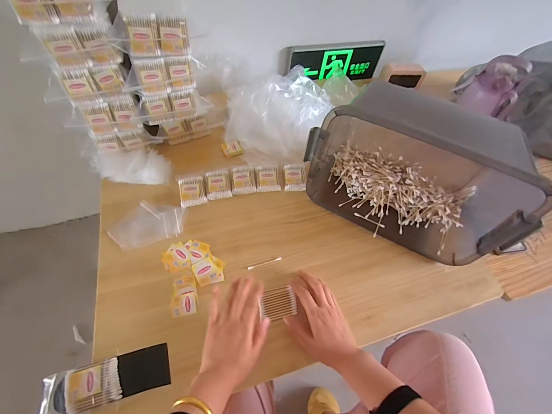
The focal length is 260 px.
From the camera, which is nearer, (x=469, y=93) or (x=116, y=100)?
(x=116, y=100)

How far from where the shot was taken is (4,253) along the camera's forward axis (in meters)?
0.999

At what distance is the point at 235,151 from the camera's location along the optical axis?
2.232 ft

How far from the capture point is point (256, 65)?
99.9 centimetres

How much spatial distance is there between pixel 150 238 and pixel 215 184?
184 mm

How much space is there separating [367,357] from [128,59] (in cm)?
69.0

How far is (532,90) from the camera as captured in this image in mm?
832

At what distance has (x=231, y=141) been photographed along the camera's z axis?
679 millimetres

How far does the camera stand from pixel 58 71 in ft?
1.607

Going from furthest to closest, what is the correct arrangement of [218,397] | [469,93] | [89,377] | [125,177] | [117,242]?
[469,93] > [125,177] > [117,242] > [89,377] > [218,397]

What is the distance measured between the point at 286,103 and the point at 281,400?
2.916 ft

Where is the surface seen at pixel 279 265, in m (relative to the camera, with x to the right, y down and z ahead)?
(0.007, 0.121, 0.539)

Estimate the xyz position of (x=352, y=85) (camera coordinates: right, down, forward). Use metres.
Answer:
(0.248, -0.396, 0.849)

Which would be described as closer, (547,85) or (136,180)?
(136,180)

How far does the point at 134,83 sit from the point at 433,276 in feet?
2.423

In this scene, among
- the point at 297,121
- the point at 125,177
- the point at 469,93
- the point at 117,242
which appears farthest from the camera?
the point at 469,93

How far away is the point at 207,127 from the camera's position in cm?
70.2

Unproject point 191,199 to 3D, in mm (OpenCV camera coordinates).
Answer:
(-193, -18, 599)

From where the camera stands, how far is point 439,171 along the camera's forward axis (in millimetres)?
669

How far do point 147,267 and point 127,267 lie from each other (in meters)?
0.037

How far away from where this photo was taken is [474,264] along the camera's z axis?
0.543m

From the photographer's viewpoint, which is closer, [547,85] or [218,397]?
[218,397]

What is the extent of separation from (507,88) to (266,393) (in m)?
0.967
